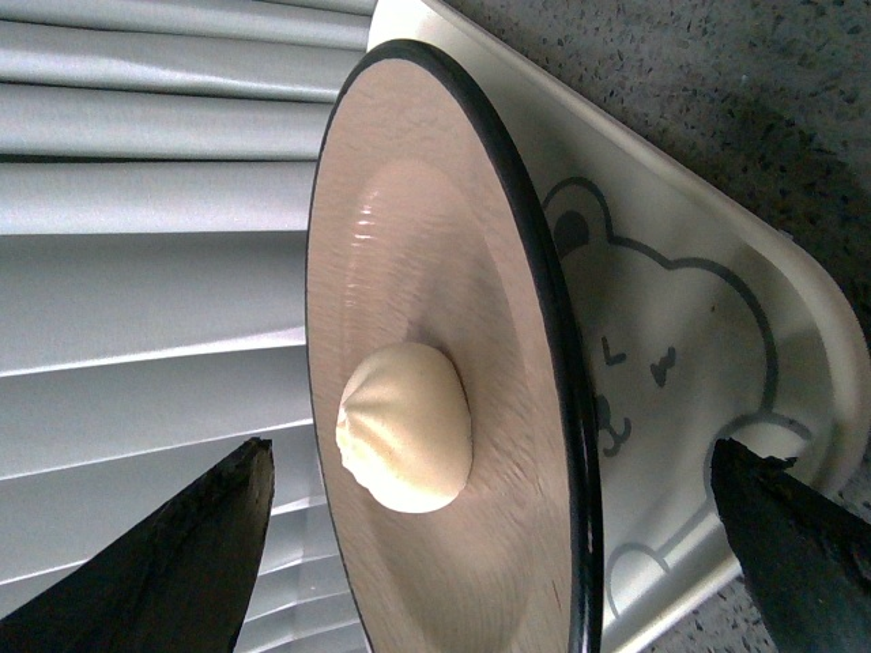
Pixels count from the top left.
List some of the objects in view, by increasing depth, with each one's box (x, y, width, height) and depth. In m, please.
white bear tray: [369, 0, 502, 652]; 0.118 m
cream-coloured bun: [336, 343, 136, 170]; 0.162 m
brown plate: [306, 41, 297, 612]; 0.187 m

